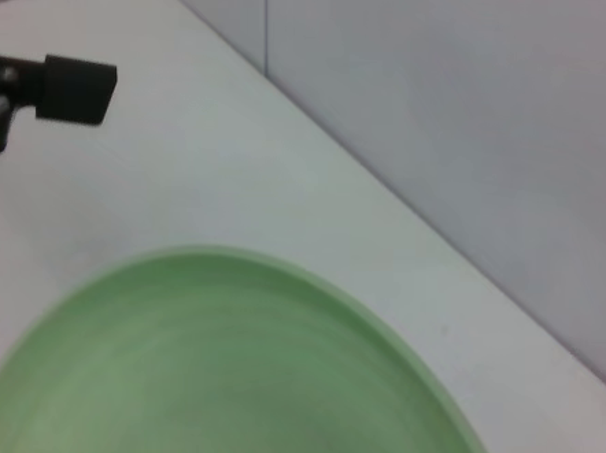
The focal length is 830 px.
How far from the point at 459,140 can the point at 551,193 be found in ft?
0.231

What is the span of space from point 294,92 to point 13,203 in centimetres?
22.2

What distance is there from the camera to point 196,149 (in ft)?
1.992

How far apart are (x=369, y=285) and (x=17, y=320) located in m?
0.213

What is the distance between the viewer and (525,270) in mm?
503

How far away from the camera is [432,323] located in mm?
507

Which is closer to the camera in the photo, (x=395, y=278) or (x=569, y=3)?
(x=569, y=3)

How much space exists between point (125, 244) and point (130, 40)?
0.772 ft

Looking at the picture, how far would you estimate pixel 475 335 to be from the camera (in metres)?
0.502

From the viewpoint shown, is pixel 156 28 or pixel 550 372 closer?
pixel 550 372

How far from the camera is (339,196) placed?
0.579m

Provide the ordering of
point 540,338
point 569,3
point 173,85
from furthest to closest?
point 173,85 → point 540,338 → point 569,3

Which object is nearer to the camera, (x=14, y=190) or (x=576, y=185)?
(x=576, y=185)

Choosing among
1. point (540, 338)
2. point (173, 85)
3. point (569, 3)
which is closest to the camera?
point (569, 3)

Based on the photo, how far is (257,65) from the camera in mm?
674

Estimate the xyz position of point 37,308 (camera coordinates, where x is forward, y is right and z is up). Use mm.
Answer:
(501, -158, -49)

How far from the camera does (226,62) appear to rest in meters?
0.683

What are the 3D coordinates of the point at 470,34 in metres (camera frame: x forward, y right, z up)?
(0.452, 0.092, 0.105)

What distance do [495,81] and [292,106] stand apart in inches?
8.84

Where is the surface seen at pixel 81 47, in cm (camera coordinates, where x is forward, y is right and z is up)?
(69.0, -18.3, 14.9)

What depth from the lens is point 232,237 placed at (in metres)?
0.547

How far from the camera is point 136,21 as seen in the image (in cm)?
72.1

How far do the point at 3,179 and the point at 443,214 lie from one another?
0.989ft
